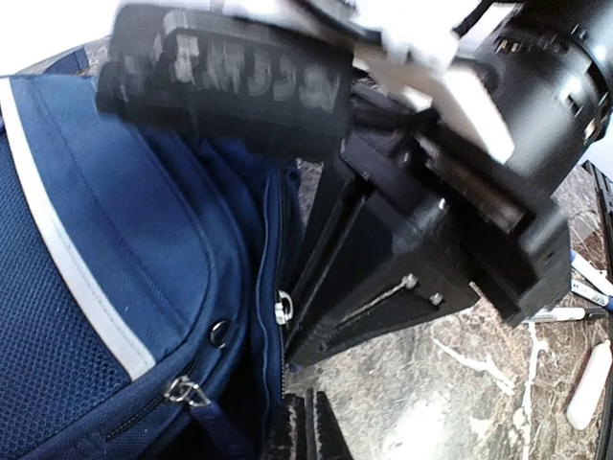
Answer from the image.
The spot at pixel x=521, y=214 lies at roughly 65 millimetres from the camera.
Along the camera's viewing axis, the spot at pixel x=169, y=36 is 41 millimetres out.
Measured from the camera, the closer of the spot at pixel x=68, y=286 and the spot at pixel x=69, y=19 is the spot at pixel x=68, y=286.
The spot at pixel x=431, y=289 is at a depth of 102 millimetres.
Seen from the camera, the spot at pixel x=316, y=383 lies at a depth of 151 millimetres.
